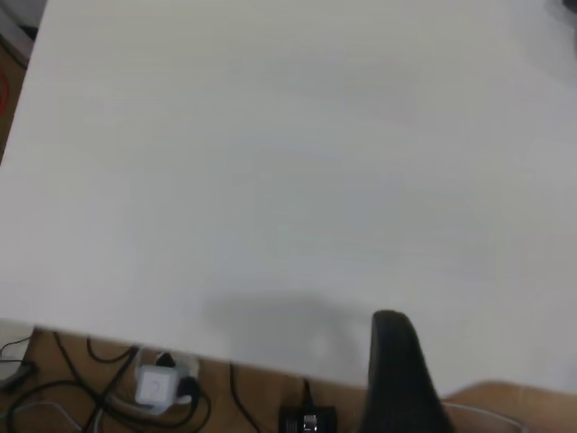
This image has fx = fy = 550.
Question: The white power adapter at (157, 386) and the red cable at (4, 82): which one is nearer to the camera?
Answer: The white power adapter is in front.

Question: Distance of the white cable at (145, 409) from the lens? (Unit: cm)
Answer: Maybe 122.0 cm.

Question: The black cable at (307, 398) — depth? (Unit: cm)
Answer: Maybe 116.8 cm.

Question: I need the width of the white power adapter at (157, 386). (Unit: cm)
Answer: roughly 8.0 cm

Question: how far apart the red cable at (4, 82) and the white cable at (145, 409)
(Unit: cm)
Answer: approx 92.3 cm

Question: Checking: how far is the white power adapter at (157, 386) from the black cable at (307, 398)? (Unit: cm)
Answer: Straight line: 31.0 cm.

